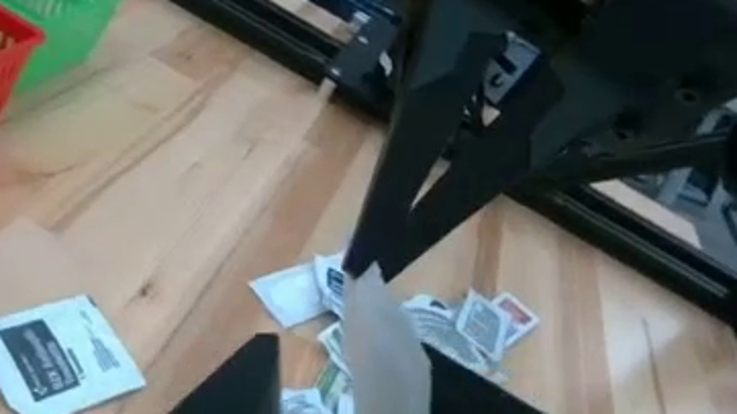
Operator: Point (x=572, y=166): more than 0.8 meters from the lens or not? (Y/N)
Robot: N
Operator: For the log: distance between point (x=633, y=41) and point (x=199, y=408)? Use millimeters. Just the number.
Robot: 101
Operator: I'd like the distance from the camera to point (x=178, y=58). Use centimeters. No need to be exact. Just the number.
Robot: 51
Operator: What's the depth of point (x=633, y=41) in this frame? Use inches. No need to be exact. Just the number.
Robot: 5
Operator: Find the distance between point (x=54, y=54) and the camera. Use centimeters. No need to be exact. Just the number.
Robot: 39
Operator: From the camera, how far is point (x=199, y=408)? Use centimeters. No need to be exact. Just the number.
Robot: 7
